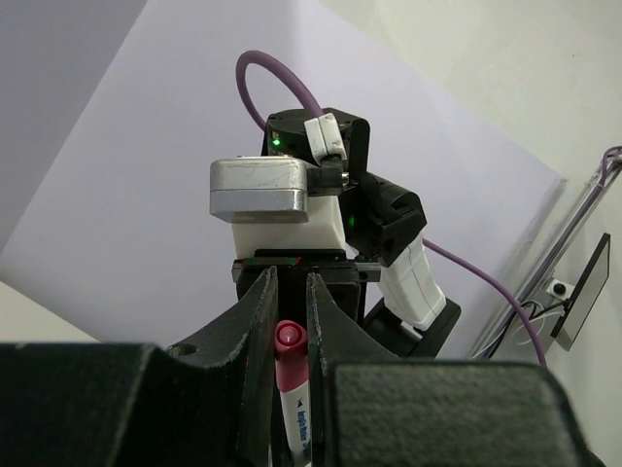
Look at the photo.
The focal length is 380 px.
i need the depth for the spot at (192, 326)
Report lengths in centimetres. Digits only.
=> 84.6
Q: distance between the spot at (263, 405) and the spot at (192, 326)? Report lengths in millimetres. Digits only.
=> 807
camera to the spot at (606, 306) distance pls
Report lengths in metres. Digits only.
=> 0.943
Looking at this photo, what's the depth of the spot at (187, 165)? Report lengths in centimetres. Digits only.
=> 83.0
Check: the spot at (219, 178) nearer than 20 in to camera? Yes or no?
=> Yes.
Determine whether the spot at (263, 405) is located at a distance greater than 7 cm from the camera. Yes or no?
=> Yes.
